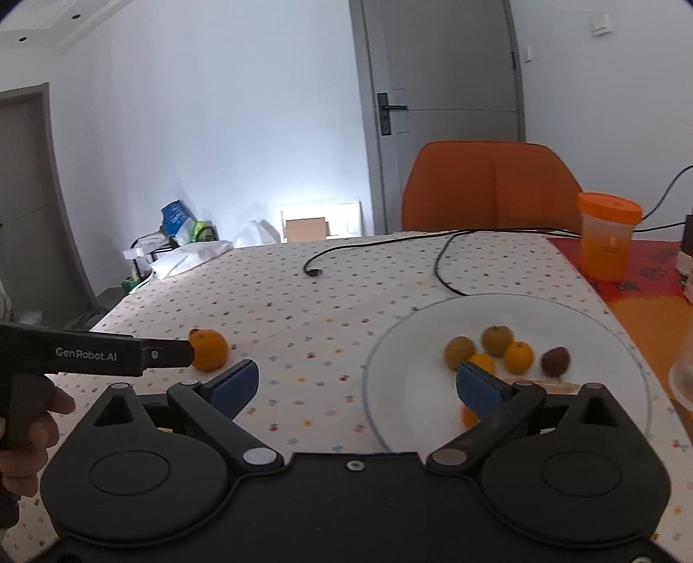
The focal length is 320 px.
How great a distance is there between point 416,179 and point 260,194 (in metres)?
1.34

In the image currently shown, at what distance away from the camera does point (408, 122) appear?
5.067ft

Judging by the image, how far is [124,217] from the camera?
1957 mm

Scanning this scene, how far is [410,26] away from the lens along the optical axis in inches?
50.75

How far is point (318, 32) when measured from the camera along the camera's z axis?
53.39 inches

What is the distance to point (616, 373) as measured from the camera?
17.8 centimetres

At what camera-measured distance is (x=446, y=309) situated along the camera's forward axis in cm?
27.9

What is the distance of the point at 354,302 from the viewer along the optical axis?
0.38m

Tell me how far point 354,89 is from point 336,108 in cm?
14.3

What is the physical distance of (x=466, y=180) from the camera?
72.3cm

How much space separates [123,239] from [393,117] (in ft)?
7.07

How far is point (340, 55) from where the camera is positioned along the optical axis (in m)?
1.42

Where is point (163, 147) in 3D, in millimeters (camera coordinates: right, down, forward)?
(-1261, -906, 1712)

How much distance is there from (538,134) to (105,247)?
3.15 metres

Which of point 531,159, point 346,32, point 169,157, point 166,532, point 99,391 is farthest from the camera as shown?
point 169,157

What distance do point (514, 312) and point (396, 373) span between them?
12.9cm

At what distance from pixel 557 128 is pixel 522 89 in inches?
17.20

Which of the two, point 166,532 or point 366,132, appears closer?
point 166,532

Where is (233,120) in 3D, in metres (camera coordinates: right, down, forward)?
(-0.716, -0.967, 1.621)

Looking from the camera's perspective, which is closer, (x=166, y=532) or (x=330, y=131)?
(x=166, y=532)

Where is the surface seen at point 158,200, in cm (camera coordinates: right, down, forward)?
(-136.8, -59.0, 188.5)

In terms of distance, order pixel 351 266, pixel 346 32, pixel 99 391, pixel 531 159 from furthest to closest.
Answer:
pixel 346 32 → pixel 531 159 → pixel 351 266 → pixel 99 391

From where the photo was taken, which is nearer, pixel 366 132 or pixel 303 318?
pixel 303 318
